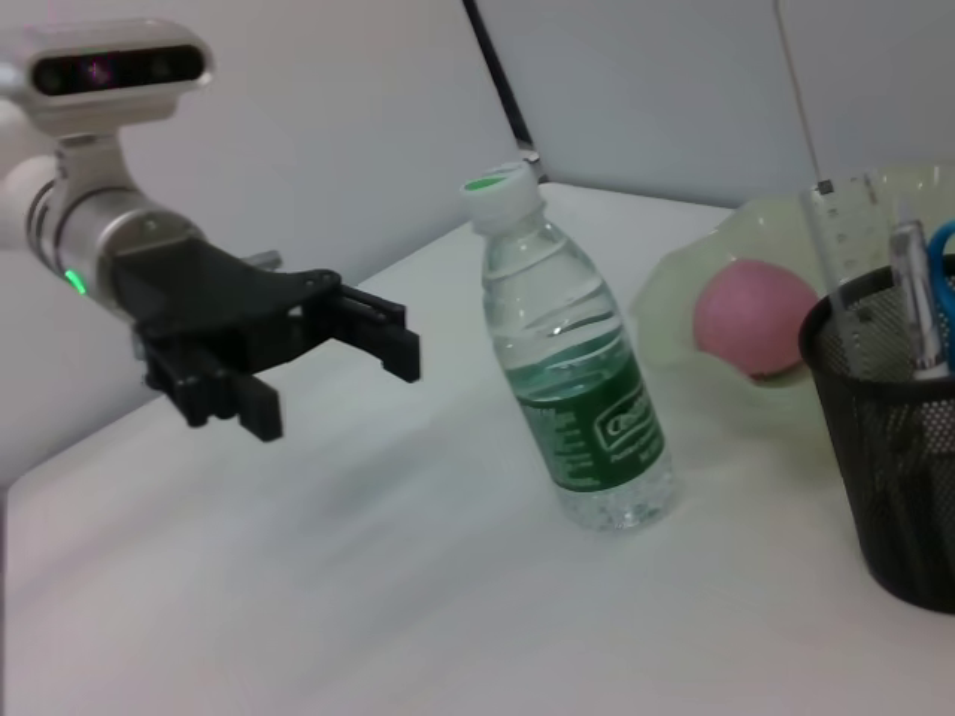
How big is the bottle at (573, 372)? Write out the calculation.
Physical span ≈ 17.9 cm
Opposite edges: (492, 170), (634, 523)
Span in pixels = √((634 - 492)² + (523 - 170)²) = 380 px
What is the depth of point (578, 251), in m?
0.393
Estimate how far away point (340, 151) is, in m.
0.879
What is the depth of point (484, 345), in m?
0.673
